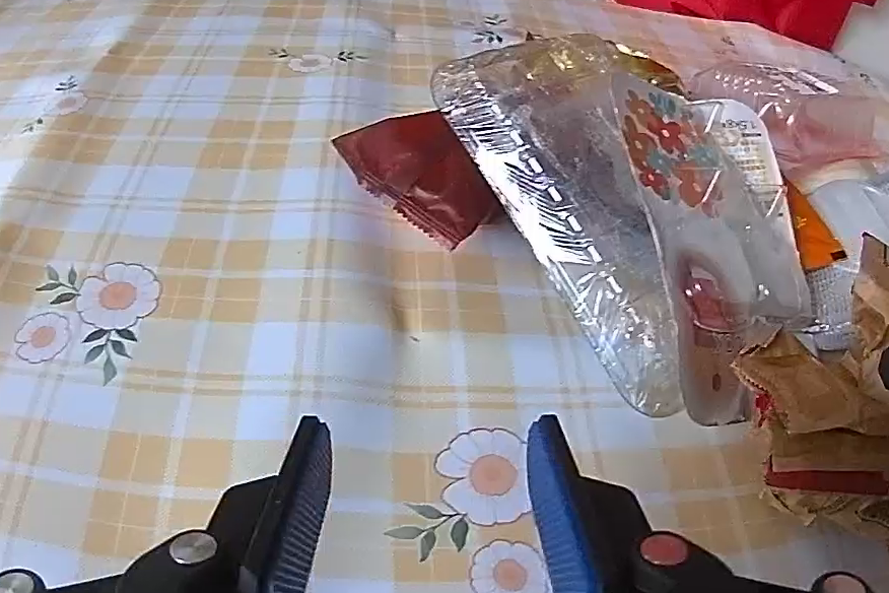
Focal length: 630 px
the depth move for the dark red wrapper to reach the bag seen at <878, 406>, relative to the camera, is closer
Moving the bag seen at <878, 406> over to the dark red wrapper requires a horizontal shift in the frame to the left.
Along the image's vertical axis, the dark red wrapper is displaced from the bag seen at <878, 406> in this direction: up.
